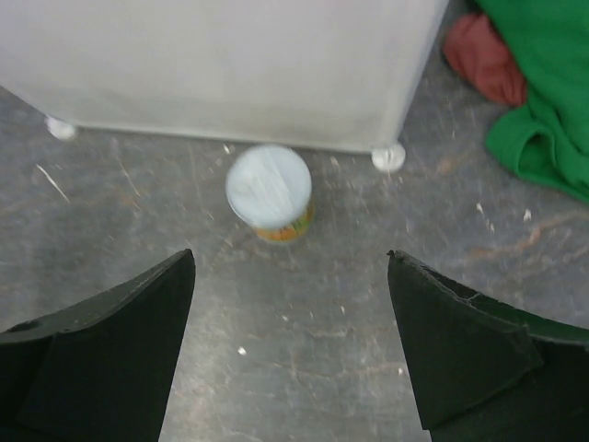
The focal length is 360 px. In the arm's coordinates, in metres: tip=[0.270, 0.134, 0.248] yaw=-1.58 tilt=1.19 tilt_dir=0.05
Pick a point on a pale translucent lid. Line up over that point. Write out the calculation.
Pale translucent lid: pixel (269, 179)
Spot straight below the gripper: (320, 303)
Gap right in the picture: about -0.037 m
Gap up in the picture: about 0.099 m
Picture right, in the arm's axes = (cos(yaw), sin(yaw)) = (cos(-1.58), sin(-1.58)) = (-0.009, -1.000)
Picture up, in the arm's axes = (-sin(yaw), cos(yaw)) = (1.000, -0.009)
Move = gap right * picture right + gap up * picture up = -0.037 * (-0.009, -1.000) + 0.099 * (1.000, -0.009) = (0.099, 0.036) m
Target = tip + move = (0.270, 0.134) + (0.099, 0.036) = (0.369, 0.170) m
Length of the move = sqrt(0.099^2 + 0.036^2) = 0.105 m
Already lined up (within 0.02 m)? 0.105 >= 0.02, so no
